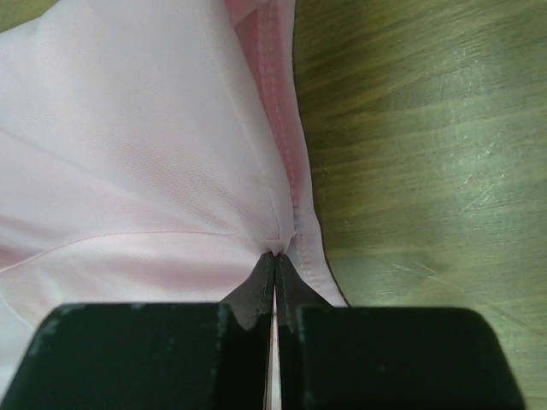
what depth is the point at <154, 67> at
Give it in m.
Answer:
0.162 m
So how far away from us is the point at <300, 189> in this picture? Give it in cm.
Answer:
17.3 cm
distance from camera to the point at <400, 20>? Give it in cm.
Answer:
12.2 cm
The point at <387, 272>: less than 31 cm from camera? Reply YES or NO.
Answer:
YES
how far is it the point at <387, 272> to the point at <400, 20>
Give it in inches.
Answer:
4.5 in
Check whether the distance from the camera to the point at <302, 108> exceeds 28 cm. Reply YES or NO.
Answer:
NO
